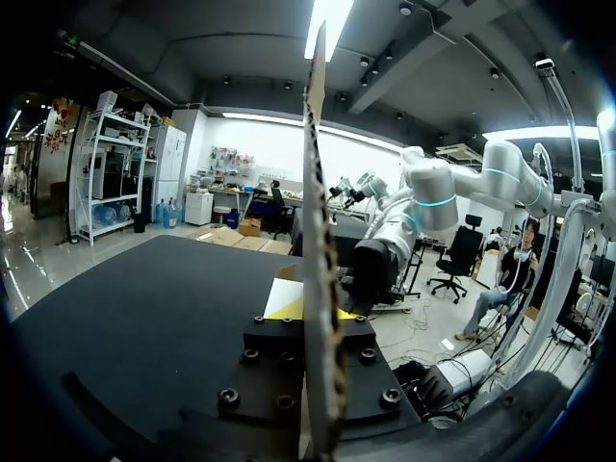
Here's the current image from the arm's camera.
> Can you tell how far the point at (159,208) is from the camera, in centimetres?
Around 299.5 cm
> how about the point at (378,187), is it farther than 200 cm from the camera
No
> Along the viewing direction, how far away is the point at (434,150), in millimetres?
Around 4579 mm
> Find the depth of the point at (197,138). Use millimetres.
Around 4109 mm
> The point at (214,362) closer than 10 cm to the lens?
No
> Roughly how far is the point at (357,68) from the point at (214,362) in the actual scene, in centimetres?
Around 397.9 cm
